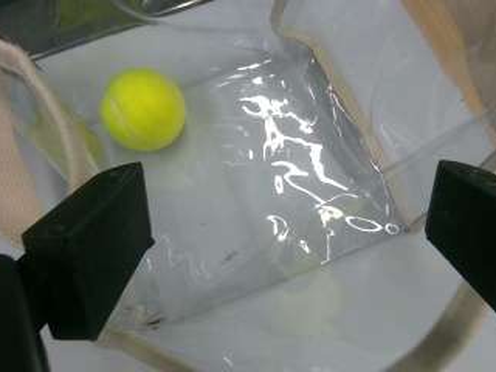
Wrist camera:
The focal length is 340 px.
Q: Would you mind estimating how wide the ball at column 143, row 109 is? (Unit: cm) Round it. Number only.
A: 6
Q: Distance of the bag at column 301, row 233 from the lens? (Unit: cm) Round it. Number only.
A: 29
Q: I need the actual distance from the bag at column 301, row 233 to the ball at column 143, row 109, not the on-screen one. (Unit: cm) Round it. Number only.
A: 16
